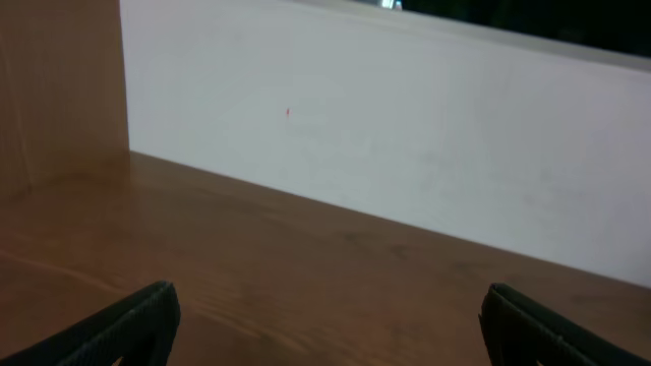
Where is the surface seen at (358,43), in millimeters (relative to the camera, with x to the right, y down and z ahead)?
(52, -241, 565)

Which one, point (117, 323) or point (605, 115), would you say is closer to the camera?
point (117, 323)

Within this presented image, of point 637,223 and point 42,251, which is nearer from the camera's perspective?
point 42,251

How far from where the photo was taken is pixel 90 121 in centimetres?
62.9

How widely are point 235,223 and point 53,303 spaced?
260mm

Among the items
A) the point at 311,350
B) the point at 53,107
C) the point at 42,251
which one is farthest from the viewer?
the point at 53,107

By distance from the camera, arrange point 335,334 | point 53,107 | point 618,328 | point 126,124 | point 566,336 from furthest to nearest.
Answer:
point 126,124 → point 53,107 → point 618,328 → point 335,334 → point 566,336

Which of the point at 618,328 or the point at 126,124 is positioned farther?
the point at 126,124

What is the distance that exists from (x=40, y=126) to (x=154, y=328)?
0.651 metres

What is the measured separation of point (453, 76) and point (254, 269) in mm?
446

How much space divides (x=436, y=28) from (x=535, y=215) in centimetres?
38.3

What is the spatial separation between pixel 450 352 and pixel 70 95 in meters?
0.733

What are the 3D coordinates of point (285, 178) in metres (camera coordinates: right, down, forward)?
(-0.089, -0.010, 0.688)

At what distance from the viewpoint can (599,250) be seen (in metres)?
0.613

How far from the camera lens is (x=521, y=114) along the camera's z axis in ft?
1.817

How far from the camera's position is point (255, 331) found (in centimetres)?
38.2

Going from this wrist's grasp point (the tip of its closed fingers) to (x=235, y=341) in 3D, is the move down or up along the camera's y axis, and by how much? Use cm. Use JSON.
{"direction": "down", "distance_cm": 14.2}

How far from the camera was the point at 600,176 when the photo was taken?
564 mm

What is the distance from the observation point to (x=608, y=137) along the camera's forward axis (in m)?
0.540

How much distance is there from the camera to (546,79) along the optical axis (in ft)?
1.735

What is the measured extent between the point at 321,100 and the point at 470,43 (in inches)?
10.46

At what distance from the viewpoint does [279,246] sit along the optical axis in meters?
0.533

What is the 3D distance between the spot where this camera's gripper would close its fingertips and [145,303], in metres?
0.046

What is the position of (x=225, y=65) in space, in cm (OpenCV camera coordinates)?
(-19.5, -22.4, 62.4)

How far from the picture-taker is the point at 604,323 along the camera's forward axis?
50.6cm

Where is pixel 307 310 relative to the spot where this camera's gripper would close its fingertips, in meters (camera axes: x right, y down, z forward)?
(-0.025, 0.130, 0.329)

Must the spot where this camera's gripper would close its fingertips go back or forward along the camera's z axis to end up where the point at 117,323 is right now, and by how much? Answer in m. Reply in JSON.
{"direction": "back", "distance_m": 0.026}
